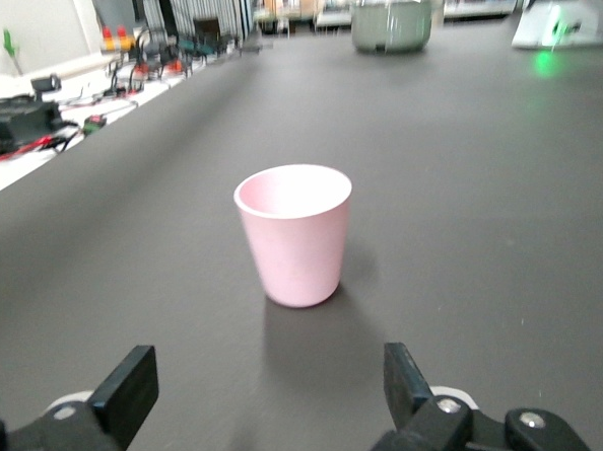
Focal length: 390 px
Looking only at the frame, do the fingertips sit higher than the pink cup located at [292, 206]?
No.

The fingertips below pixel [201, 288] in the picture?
Yes.

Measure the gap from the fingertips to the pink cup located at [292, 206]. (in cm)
Approximately 15.1 cm.

